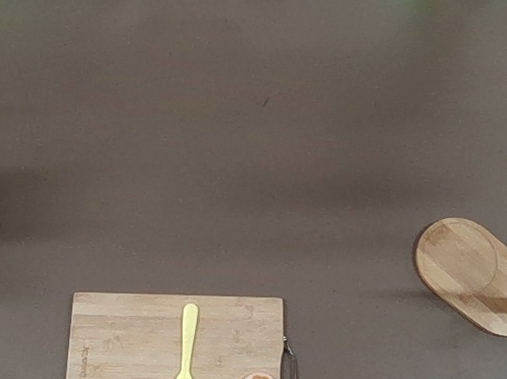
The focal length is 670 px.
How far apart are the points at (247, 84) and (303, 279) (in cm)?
36.6
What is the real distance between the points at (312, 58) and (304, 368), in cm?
55.2
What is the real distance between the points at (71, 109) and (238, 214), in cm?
35.2
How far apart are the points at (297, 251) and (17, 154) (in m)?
0.51
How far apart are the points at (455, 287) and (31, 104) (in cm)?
77.9
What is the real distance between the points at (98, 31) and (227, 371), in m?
0.66
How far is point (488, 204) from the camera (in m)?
1.12
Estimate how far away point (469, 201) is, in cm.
112.1
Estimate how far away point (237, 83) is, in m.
1.21
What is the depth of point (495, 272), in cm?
107.1
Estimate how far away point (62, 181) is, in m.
1.15
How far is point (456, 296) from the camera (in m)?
1.06
